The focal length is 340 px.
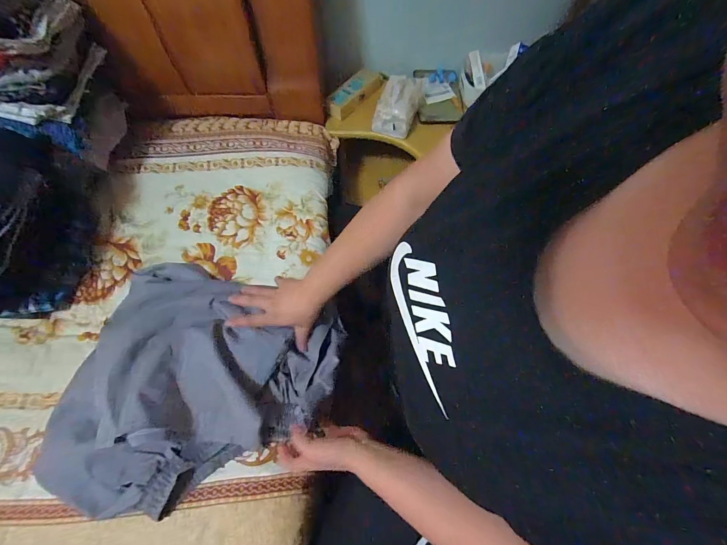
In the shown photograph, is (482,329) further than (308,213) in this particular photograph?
No

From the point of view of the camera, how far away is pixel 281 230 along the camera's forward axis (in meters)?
0.666

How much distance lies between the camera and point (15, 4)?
0.546m

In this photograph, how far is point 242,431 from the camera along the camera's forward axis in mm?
500

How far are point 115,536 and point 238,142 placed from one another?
0.688 m

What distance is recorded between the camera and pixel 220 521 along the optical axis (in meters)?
0.467

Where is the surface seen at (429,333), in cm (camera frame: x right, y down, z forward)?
(5.6, 5.1, 28.6)

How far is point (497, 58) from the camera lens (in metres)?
0.844

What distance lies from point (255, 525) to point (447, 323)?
1.373ft

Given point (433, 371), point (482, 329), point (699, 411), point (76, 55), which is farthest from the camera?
point (76, 55)

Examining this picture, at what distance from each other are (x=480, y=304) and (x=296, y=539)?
447 mm

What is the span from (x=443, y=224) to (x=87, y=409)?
544 mm

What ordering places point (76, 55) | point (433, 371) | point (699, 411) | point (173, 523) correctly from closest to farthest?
point (699, 411) < point (433, 371) < point (173, 523) < point (76, 55)

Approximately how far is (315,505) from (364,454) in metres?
0.150

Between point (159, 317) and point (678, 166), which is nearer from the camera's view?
point (678, 166)

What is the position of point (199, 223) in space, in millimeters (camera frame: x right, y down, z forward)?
(-319, -97, 660)

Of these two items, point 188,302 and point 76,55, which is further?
point 76,55

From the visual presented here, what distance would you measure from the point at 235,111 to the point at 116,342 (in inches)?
22.23

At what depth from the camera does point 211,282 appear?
0.577 metres

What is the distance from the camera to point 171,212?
2.227ft

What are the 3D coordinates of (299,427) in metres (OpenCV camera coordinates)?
(-0.090, 0.216, 0.481)

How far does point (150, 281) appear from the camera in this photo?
22.19 inches

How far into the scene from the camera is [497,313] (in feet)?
0.797
